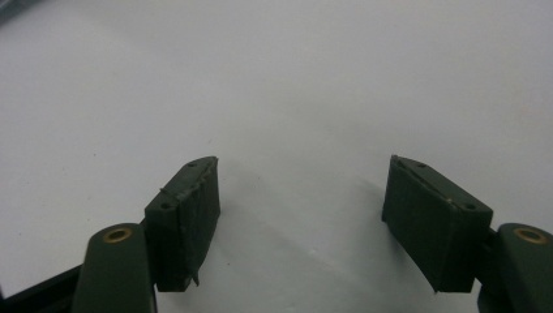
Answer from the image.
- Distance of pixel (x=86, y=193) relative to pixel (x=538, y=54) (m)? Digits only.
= 0.227
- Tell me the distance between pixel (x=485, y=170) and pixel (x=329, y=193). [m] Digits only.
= 0.066
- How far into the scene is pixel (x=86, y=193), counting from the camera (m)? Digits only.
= 0.111
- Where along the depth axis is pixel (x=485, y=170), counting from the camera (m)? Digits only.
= 0.115
